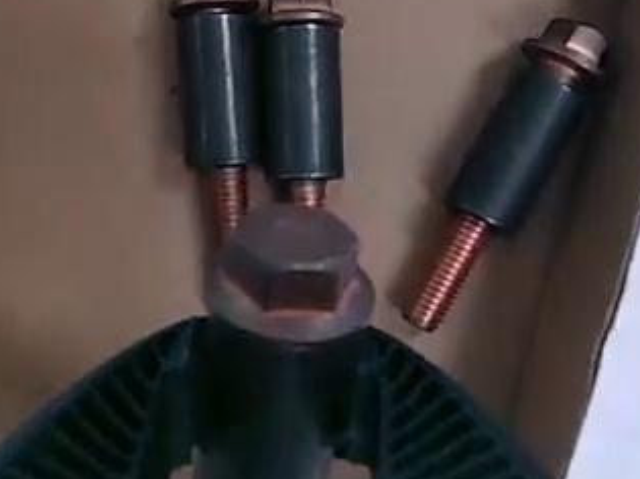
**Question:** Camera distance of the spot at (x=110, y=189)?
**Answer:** Estimated at 21.8 cm.

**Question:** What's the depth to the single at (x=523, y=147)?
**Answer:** Looks like 20.0 cm.

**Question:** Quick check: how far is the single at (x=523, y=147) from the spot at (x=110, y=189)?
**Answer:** That's roughly 9.6 cm.

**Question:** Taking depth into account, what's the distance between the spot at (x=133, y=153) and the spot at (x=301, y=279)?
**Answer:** Just about 12.2 cm.

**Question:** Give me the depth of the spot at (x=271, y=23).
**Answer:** Close to 20.1 cm.

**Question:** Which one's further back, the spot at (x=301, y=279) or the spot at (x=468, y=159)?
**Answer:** Probably the spot at (x=468, y=159).

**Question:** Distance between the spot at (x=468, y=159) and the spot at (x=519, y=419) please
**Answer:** Best guess: 5.8 cm.

